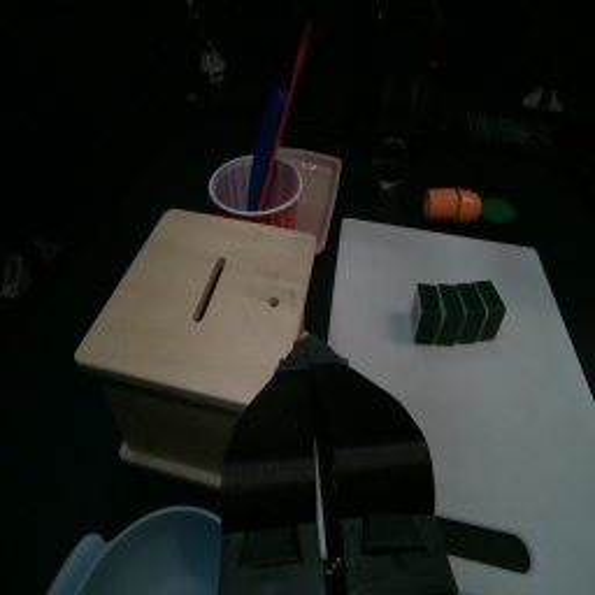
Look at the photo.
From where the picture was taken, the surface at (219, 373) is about 23.1 cm away.
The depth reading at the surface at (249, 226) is 32.1 cm.
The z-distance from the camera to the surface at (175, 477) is 30.0 cm.
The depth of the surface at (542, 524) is 28.5 cm.
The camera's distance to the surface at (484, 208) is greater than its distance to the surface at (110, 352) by 29.5 cm.
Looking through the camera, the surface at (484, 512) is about 28.9 cm away.
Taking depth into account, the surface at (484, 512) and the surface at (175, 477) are 25.6 cm apart.
